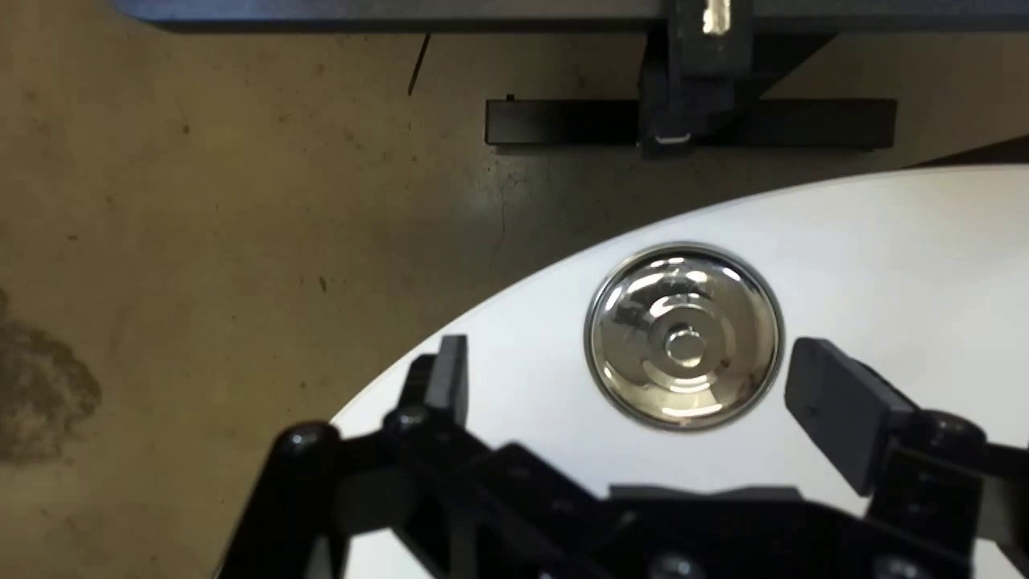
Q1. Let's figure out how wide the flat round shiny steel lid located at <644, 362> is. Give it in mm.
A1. Probably around 89mm.

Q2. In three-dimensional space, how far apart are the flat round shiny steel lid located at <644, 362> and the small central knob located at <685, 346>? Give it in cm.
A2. Approximately 2.1cm.

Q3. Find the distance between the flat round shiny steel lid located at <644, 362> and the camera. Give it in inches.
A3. It's roughly 11.2in from the lens.

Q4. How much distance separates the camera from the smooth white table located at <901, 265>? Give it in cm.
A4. Approximately 26.8cm.

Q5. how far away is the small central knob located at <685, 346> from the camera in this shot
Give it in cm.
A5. The depth is 27.9cm.

